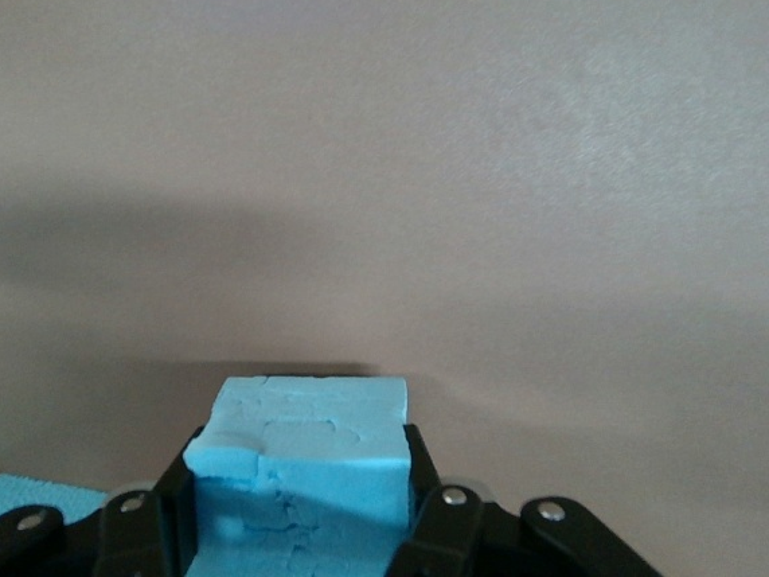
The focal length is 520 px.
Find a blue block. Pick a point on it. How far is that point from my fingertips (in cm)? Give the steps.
Where the fingertips would meet: pixel (307, 445), depth ≈ 16.4 cm
Blue block: pixel (299, 462), depth ≈ 12.9 cm
Ahead = object depth − fingertip depth = 12.9 − 16.4 = -3.5 cm
Right of the fingertips ≈ 0.0 cm
Down from the fingertips ≈ -0.9 cm
Distance = √(ahead² + right² + down²) = √((-3.5)² + 0.0² + (-0.9)²) = 3.6 cm
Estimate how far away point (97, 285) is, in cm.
20.0
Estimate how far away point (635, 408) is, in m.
0.20
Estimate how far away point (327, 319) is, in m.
0.20
